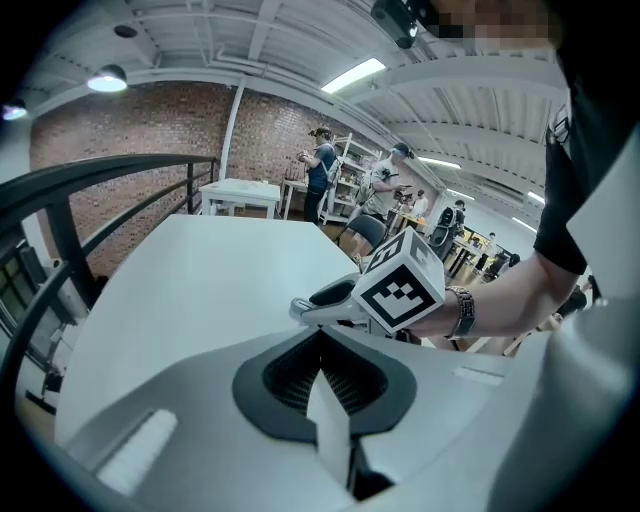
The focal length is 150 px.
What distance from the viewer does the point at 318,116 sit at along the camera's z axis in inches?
99.40

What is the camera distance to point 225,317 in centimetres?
20.7

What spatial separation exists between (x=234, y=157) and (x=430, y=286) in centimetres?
329.9

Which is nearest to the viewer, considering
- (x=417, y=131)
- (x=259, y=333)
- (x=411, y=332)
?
(x=411, y=332)

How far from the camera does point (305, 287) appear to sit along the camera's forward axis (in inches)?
12.64

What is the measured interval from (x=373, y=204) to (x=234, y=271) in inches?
65.91

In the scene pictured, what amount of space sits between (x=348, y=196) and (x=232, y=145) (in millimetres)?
2679

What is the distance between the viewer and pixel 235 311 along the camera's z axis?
22.3cm

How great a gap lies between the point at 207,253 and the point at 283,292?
0.715 feet

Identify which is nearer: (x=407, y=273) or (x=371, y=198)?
(x=407, y=273)

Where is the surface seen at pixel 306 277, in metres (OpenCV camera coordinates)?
(-0.033, 0.055, 0.351)

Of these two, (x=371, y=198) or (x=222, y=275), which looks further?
(x=371, y=198)

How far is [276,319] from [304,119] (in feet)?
11.873

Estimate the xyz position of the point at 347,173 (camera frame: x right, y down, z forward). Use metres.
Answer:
(0.605, -1.799, 3.105)

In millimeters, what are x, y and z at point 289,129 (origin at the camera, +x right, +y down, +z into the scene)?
(-610, -2471, 2460)

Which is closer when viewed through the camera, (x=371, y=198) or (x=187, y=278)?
(x=187, y=278)

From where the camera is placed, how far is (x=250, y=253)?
14.65 inches

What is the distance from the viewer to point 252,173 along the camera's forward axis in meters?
2.623

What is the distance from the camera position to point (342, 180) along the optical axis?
9.798 feet

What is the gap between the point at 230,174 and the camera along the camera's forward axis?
2.423m

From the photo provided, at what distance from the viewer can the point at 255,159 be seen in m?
2.503

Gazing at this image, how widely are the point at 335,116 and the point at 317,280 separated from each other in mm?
3815

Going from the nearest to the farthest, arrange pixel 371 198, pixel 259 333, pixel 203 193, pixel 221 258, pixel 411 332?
1. pixel 411 332
2. pixel 259 333
3. pixel 221 258
4. pixel 203 193
5. pixel 371 198
